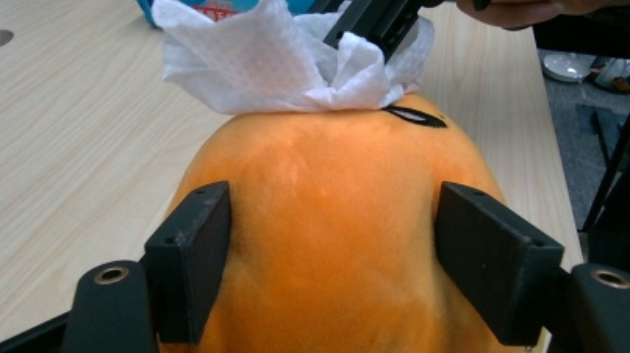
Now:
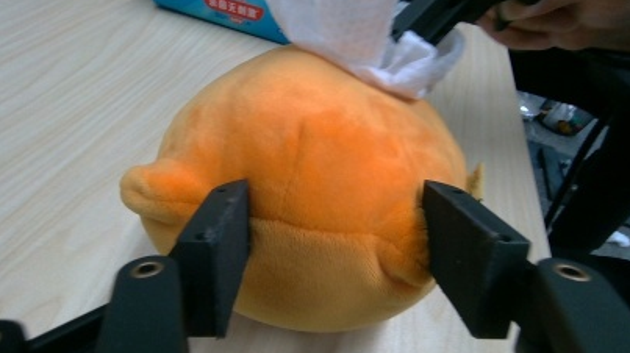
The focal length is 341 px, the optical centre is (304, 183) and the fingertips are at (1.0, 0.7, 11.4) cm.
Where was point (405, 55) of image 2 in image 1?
[349, 60]
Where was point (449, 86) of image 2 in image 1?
[459, 67]
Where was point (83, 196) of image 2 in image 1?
[78, 231]
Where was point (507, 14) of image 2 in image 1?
out of view
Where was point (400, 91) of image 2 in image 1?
[353, 106]
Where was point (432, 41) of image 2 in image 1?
[388, 35]
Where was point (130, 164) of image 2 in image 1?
[123, 194]
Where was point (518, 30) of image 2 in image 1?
[506, 4]
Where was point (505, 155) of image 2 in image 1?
[526, 138]
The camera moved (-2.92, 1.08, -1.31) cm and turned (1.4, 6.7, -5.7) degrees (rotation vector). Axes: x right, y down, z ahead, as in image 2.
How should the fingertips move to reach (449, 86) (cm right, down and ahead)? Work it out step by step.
Match in image 1: (459, 67)
Lens distortion: small
Without the rotation = (459, 67) rotated by (-1.4, -6.7, 5.7) degrees = (422, 94)
Shift in x = 422 − 449 = -27 px
Pixels from centre = 422 − 304 = 118 px
Depth = (focal length × move right − pixels from centre × move ahead) ÷ shift = (341 × (-2.92) − 118 × (-1.31)) ÷ (-27) = (-995.72 − (-154.58)) ÷ (-27) = -841.14 ÷ (-27) = 31.2 cm
Right of the camera = (x − centre x) × depth ÷ focal length = (449 − 304) × 31.2 ÷ 341 = 13.3 cm
Down from the camera = (y − centre y) × depth ÷ focal length = (86 − 183) × 31.2 ÷ 341 = -8.9 cm
Offset = (right, down, depth) − fingertips = (13.3, -8.9, 31.2) − (1.0, 0.7, 11.4) = (12.3, -9.6, 19.8) cm
Between the fingers? no
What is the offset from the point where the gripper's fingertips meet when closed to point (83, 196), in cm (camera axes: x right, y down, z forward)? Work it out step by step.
Match in image 1: (78, 231)
Lens distortion: small
Without the rotation = (78, 231) rotated by (-1.4, -6.7, 5.7) degrees = (10, 217)
Shift in x = 10 − 83 = -73 px
Pixels from centre = 10 − 304 = -294 px
Depth = (focal length × move right − pixels from centre × move ahead) ÷ shift = (341 × (-2.92) − (-294) × (-1.31)) ÷ (-73) = (-995.72 − 385.14) ÷ (-73) = -1380.86 ÷ (-73) = 18.9 cm
Right of the camera ≈ -12.4 cm
Down from the camera ≈ 0.7 cm
Offset = (right, down, depth) − fingertips = (-12.4, 0.7, 18.9) − (1.0, 0.7, 11.4) = (-13.4, 0.0, 7.5) cm
Between the fingers? no
